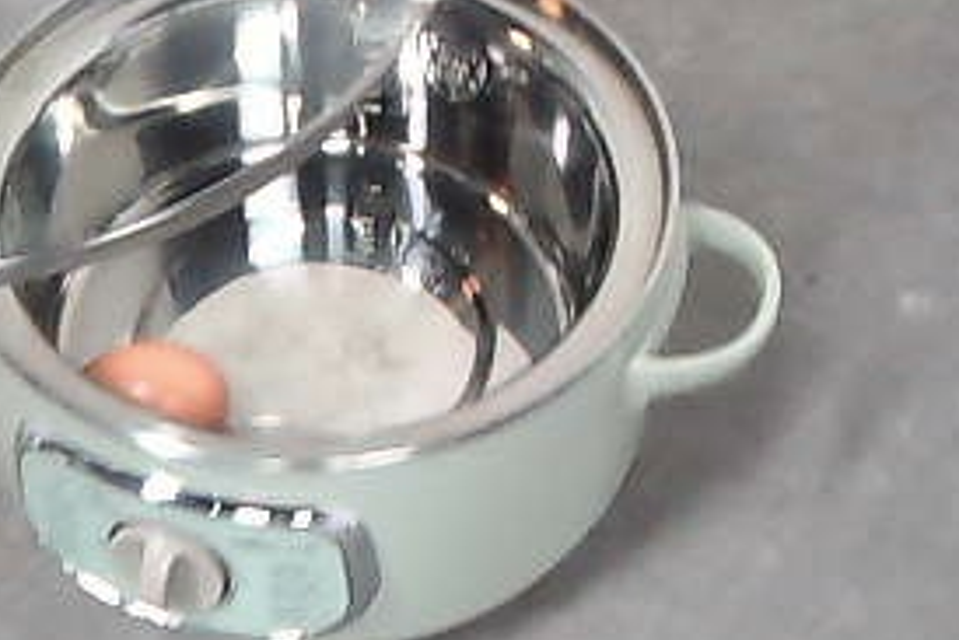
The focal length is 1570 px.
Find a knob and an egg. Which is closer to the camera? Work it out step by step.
Knob: pixel (176, 578), depth ≈ 48.8 cm
Egg: pixel (194, 389), depth ≈ 53.9 cm
Comparison: 48.8 < 53.9
Answer: knob
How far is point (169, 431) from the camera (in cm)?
45.8
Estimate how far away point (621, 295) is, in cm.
48.1
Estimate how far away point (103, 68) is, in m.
0.545
